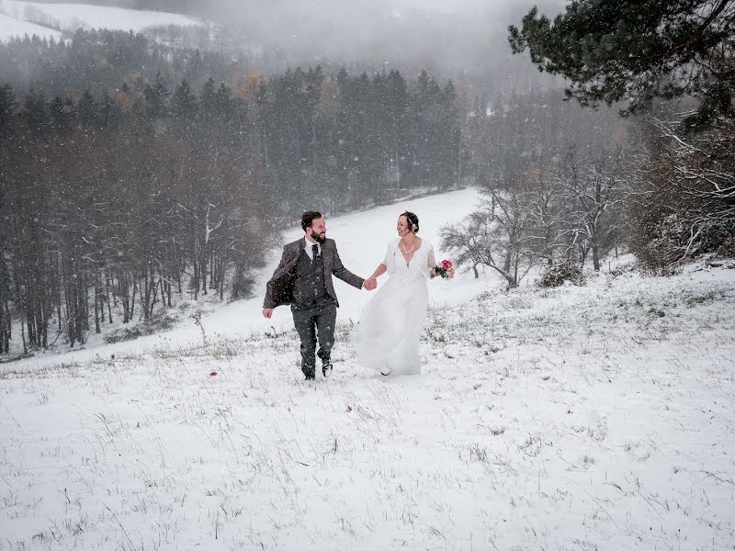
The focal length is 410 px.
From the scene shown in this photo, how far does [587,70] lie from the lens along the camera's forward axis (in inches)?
276

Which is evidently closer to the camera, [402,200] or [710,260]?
[710,260]

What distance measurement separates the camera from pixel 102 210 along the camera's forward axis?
33753 millimetres

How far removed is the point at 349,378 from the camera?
6.63 metres

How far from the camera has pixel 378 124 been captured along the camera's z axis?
6424cm

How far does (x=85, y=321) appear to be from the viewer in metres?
33.1

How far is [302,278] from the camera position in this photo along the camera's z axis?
6377 millimetres

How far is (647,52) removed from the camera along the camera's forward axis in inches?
265

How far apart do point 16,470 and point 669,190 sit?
17.6 metres

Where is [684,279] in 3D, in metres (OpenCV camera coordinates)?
(10.13, 0.14, 12.64)

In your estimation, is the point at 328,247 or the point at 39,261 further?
the point at 39,261

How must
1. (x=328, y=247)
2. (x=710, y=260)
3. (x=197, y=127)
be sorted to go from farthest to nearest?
(x=197, y=127), (x=710, y=260), (x=328, y=247)

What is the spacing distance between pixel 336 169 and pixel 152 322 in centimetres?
3519

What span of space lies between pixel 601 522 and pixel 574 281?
16.6 meters

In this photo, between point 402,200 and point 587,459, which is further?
point 402,200

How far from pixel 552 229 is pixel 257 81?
5873cm

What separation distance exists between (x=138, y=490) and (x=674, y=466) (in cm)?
450

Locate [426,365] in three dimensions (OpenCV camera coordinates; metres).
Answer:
(1.04, 1.57, 7.03)

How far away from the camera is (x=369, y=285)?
21.3ft

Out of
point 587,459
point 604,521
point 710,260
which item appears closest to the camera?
point 604,521

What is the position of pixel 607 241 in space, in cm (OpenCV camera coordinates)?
(2053, -293, 3399)

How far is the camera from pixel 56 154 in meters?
35.0

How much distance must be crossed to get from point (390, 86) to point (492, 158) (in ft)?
68.9
